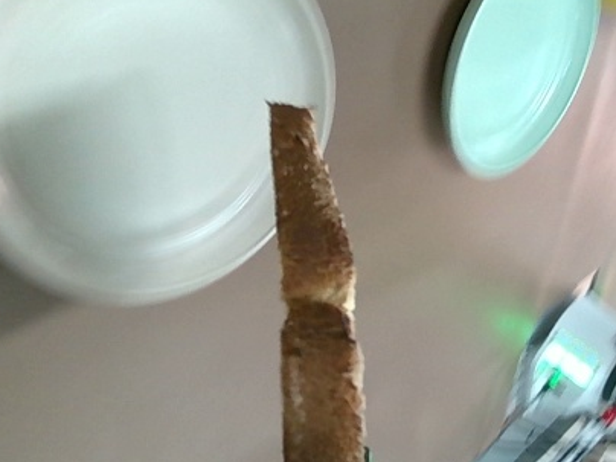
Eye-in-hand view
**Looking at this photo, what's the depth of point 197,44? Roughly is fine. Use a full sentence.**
Point 197,44 sits 0.32m from the camera.

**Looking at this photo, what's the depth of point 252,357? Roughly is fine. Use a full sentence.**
Point 252,357 sits 0.47m from the camera.

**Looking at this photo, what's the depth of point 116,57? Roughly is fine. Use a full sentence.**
Point 116,57 sits 0.29m from the camera.

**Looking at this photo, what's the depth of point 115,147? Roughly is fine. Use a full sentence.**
Point 115,147 sits 0.31m from the camera.

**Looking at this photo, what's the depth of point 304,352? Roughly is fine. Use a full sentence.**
Point 304,352 sits 0.13m from the camera.

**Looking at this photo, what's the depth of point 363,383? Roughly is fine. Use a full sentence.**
Point 363,383 sits 0.60m from the camera.

